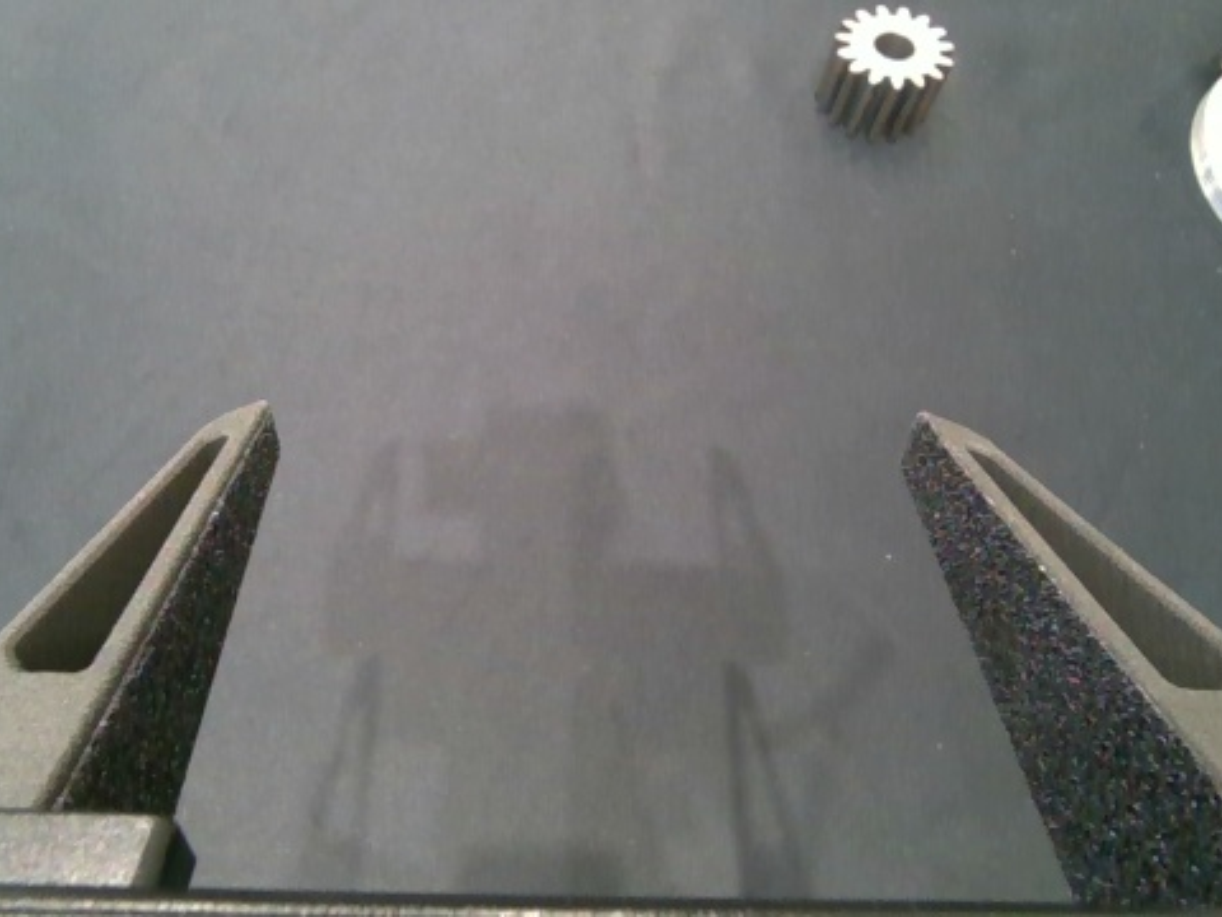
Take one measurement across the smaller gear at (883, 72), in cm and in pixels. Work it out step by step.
Actual span ~ 4.0 cm
Endpoints: (834, 55), (937, 92)
Span in pixels = sqrt((937 - 834)**2 + (92 - 55)**2) = 109 px
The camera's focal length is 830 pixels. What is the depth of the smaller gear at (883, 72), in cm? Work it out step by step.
Depth = focal length * actual span / span in pixels = 830 * 4.0 / 109 = 30.5 cm
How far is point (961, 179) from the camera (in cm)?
30.6
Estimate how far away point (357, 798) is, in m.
0.222
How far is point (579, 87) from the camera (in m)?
0.328
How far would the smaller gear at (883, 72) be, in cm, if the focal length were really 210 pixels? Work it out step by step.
Depth = focal length * actual span / span in pixels = 210 * 4.0 / 109 = 7.7 cm
